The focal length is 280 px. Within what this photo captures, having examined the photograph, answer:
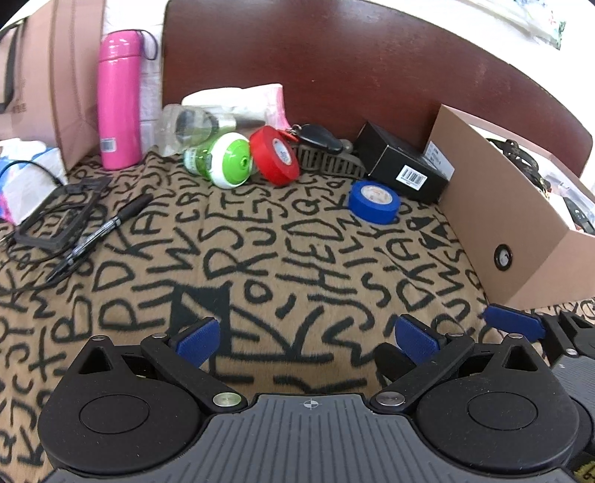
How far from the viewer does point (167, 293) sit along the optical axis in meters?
0.185

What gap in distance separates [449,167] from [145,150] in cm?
42.0

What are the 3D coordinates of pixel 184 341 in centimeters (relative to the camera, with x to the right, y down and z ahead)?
(-4.9, 3.5, 9.9)

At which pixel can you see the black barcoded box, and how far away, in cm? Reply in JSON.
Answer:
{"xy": [405, 167], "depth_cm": 29.9}

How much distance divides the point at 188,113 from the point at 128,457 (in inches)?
11.56

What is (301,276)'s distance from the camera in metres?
0.218

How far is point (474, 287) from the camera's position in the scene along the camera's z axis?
0.247m

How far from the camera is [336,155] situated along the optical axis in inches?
13.01

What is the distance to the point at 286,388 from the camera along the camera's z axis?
15.3 centimetres

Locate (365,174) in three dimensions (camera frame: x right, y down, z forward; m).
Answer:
(0.075, -0.102, 0.347)

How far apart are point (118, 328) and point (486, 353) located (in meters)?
0.210

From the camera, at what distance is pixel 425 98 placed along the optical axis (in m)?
0.330

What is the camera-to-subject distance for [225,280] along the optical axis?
0.202 metres

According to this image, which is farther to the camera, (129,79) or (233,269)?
(129,79)

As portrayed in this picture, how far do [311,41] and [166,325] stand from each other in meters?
0.351

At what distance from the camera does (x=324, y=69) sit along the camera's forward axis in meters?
0.305

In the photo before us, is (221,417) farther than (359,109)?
No

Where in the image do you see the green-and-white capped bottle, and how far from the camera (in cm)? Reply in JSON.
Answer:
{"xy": [223, 161], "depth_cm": 26.2}

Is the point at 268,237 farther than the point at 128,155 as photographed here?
No
